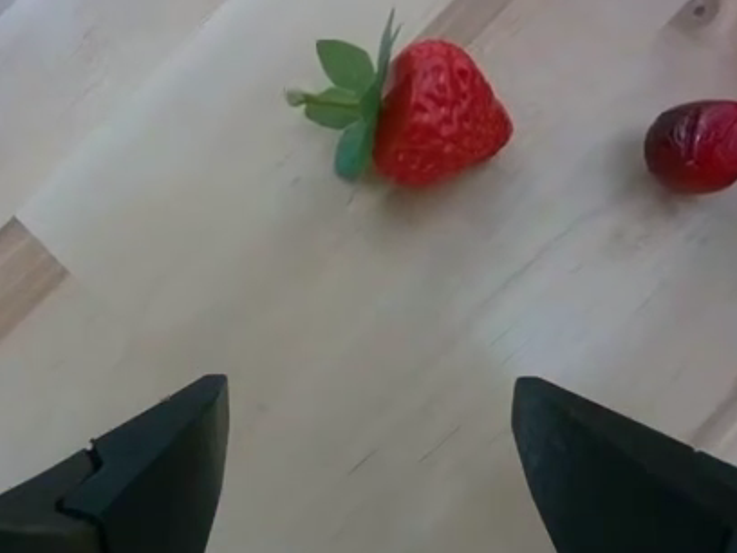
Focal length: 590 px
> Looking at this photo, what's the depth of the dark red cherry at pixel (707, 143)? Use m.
From the lens, the dark red cherry at pixel (707, 143) is about 0.135 m away.
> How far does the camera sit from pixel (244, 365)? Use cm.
Relative to the camera, pixel (244, 365) sits at a depth of 14.5 cm.
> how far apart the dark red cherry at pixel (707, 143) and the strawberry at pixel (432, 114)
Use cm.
In the real scene, the dark red cherry at pixel (707, 143) and the strawberry at pixel (432, 114) are separated by 6.2 cm, point to point.
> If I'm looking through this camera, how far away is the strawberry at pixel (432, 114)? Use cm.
Measured from the camera, the strawberry at pixel (432, 114) is 12.5 cm away.
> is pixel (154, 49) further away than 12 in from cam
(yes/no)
No.
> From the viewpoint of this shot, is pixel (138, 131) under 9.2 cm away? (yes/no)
No.
